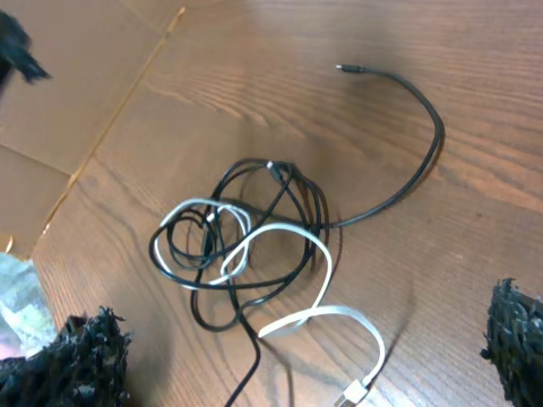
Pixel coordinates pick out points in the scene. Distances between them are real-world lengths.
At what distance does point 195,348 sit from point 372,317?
0.692 ft

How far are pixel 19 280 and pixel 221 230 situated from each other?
2.175 feet

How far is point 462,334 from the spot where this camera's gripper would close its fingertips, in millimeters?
208

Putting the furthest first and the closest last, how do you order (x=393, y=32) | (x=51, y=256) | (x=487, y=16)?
1. (x=51, y=256)
2. (x=393, y=32)
3. (x=487, y=16)

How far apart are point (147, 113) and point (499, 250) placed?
2.221 ft

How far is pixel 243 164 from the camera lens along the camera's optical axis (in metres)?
0.482

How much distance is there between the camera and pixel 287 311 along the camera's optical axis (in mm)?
349

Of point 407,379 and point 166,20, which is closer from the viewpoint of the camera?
point 407,379

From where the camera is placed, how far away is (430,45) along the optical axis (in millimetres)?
364

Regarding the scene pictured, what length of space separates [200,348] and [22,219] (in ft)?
2.063

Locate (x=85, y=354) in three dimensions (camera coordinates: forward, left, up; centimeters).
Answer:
(8.4, 4.2, -3.4)

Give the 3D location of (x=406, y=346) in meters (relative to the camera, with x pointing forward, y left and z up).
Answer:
(0.269, -0.101, -0.107)

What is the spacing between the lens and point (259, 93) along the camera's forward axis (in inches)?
20.63

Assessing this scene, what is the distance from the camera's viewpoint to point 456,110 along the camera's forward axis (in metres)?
0.318

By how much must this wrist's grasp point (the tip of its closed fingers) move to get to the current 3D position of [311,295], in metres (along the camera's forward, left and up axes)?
(0.244, -0.032, -0.051)

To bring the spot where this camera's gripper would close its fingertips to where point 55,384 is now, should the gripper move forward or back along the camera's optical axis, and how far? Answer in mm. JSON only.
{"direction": "back", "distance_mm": 19}

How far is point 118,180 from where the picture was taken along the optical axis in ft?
2.317

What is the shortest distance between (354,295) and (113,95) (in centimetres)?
74.0

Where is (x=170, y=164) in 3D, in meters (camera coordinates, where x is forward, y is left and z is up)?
(0.605, 0.163, 0.063)

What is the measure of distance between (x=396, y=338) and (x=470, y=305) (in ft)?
0.195

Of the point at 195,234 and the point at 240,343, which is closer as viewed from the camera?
the point at 240,343

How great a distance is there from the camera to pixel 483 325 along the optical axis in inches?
9.53

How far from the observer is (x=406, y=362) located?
0.868 ft

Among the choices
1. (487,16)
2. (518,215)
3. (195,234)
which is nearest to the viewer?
(518,215)

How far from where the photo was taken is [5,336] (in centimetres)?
88.9

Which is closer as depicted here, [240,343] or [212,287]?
[240,343]

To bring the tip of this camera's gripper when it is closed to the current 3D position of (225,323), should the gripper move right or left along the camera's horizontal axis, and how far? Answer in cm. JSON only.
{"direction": "left", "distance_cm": 5.3}
